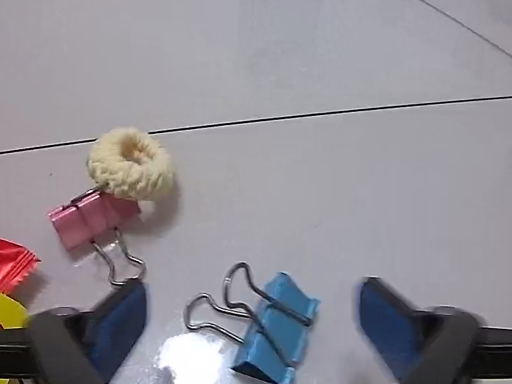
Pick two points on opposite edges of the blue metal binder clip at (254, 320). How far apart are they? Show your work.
Physical size ≈ 5.2 cm
Edges: (193, 298), (306, 339)
Apparent size = √((306 − 193)² + (339 − 298)²) = 120 px
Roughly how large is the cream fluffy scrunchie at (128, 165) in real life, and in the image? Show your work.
Physical size ≈ 4.1 cm
Edges: (90, 151), (174, 177)
Apparent size = √((174 − 90)² + (177 − 151)²) = 88 px
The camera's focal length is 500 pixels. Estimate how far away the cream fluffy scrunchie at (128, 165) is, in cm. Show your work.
Depth = focal length × physical size ÷ apparent size = 500 × 4.1 ÷ 88 = 23.3 cm
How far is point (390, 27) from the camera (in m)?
0.35
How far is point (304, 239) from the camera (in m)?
0.23
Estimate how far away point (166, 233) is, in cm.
23.3
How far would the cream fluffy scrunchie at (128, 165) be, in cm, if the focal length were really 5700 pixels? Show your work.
Depth = focal length × physical size ÷ apparent size = 5700 × 4.1 ÷ 88 = 265.6 cm
